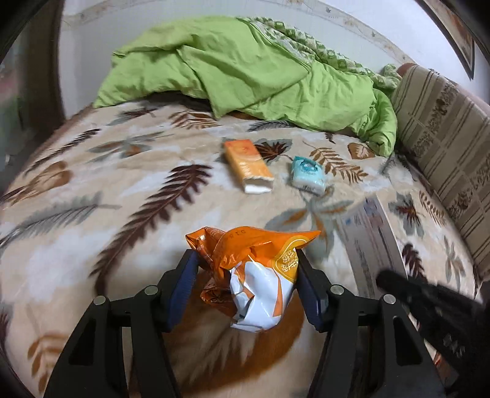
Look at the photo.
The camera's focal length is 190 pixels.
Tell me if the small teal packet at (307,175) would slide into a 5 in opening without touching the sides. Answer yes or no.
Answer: Yes
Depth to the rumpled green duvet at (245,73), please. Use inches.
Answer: About 15 in
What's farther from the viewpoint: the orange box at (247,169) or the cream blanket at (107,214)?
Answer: The orange box
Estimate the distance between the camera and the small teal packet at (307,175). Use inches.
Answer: About 11 in
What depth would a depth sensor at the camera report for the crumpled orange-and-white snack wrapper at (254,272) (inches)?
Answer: About 3 in
